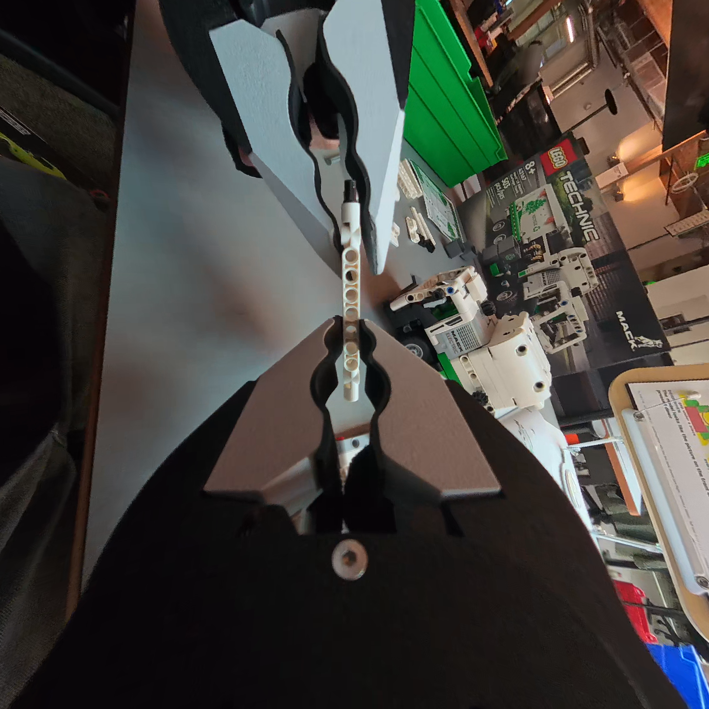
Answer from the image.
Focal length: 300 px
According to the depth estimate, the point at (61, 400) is 8.8 inches from the camera.
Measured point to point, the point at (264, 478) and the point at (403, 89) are 5.8 inches apart.
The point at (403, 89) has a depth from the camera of 4.6 inches.
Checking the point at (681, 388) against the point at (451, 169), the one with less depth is the point at (681, 388).
